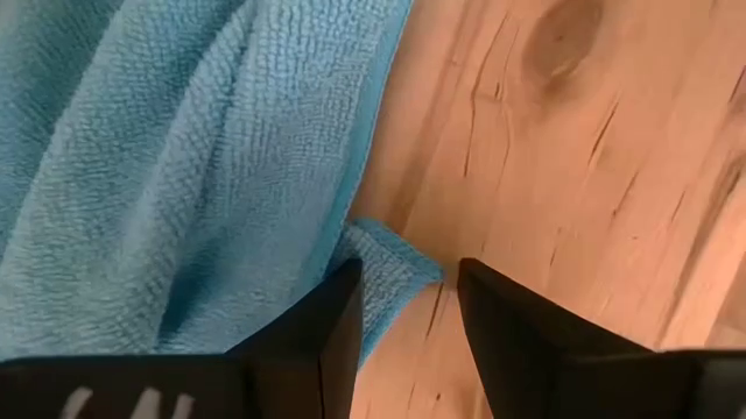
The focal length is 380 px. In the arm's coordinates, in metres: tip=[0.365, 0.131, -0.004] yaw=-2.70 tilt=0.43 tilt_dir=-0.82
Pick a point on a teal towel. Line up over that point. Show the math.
Teal towel: pixel (175, 151)
Spot straight below the gripper: (416, 275)
Offset right in the image: about -0.062 m
Offset up in the image: about 0.034 m
Image right, in the arm's axes = (cos(yaw), sin(yaw)) = (cos(-2.70), sin(-2.70)) = (-0.904, -0.427)
Image up, in the arm's axes = (-sin(yaw), cos(yaw)) = (0.427, -0.904)
Move = offset right * image right + offset up * image up = -0.062 * (-0.904, -0.427) + 0.034 * (0.427, -0.904) = (0.071, -0.004) m
Goal = tip + move = (0.365, 0.131) + (0.071, -0.004) = (0.436, 0.127) m
Distance to move = sqrt(0.071^2 + (-0.004)^2) = 0.071 m
Lined up before moving (within 0.02 m)? 0.071 >= 0.02, so no
